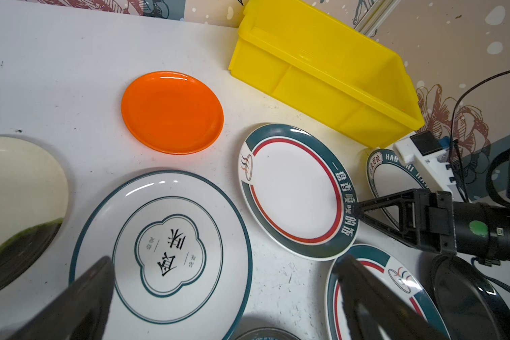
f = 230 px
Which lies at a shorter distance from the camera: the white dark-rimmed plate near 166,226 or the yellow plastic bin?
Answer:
white dark-rimmed plate
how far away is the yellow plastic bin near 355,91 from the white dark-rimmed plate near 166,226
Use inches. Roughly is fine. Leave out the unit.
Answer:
14
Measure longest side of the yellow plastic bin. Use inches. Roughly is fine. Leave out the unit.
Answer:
14
